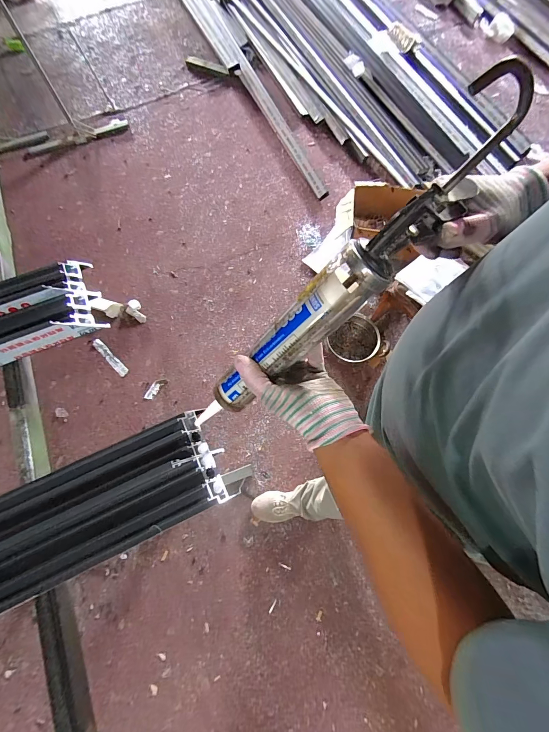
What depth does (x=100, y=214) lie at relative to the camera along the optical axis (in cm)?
170.7

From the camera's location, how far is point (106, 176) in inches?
70.70

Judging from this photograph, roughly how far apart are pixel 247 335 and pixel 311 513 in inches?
31.81

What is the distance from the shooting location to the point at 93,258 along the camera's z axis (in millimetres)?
1655

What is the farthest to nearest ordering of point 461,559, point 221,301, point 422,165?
point 422,165 > point 221,301 > point 461,559

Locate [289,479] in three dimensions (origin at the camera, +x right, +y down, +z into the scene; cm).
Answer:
(5.8, 45.4, 130.1)

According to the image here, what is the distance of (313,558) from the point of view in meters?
1.228

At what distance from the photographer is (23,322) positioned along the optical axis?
1.693 feet

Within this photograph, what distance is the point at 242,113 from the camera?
6.518 feet

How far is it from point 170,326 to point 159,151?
1.117 metres

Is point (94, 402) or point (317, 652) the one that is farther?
point (94, 402)

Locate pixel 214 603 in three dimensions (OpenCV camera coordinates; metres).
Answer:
(-0.213, 0.845, 1.163)

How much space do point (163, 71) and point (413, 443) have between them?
2.740 metres

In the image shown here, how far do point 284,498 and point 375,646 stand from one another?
581mm

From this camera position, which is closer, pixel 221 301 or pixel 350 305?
pixel 350 305

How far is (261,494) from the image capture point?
1264 mm

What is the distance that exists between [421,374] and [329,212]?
1.674 meters

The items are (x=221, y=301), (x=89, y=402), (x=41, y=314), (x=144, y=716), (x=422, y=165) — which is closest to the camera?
(x=41, y=314)

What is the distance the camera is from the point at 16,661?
110.2cm

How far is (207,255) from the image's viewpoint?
1.629 m

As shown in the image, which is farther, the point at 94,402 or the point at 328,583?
the point at 94,402

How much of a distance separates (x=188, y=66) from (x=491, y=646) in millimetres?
2920

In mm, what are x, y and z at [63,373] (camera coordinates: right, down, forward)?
(-922, 31, 1426)
